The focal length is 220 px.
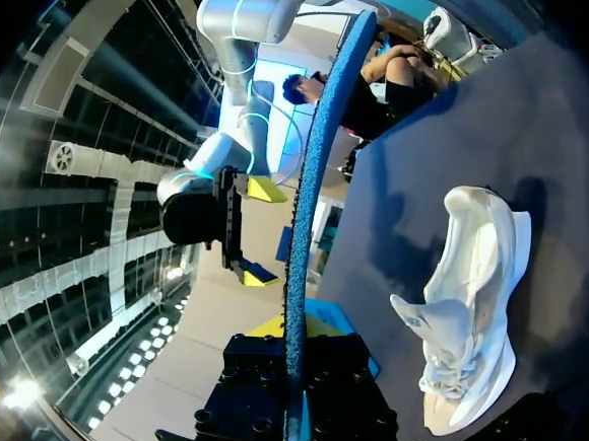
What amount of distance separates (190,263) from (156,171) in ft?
12.347

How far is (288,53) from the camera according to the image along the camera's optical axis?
1955 mm

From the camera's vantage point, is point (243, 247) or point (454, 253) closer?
point (454, 253)

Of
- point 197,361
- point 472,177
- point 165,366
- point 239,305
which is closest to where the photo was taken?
point 472,177

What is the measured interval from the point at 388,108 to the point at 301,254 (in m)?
1.328

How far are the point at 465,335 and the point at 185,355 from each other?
7.821ft

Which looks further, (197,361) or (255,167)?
(197,361)

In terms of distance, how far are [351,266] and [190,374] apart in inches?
75.38

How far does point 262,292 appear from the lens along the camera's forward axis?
2594mm

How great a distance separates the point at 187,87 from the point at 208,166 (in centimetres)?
667.0

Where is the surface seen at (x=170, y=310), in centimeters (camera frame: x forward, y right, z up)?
(602.8, -430.9, -304.8)

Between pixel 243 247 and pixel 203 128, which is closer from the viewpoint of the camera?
pixel 243 247

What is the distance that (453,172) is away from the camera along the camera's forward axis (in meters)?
0.312

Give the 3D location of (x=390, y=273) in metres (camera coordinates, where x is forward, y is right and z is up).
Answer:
(0.445, 0.219, -0.118)

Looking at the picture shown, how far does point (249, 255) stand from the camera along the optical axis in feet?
8.123

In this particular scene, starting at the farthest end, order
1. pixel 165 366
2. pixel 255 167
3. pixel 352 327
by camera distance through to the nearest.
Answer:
pixel 165 366 → pixel 352 327 → pixel 255 167

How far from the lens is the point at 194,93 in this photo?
5.352 metres

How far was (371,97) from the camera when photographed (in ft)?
3.440

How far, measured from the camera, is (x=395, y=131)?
2.005ft

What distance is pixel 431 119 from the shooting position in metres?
0.408

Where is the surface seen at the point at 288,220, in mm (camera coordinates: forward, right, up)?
(2379, -62, 0)

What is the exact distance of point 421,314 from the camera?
12.2 centimetres

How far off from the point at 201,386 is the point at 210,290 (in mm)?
1253
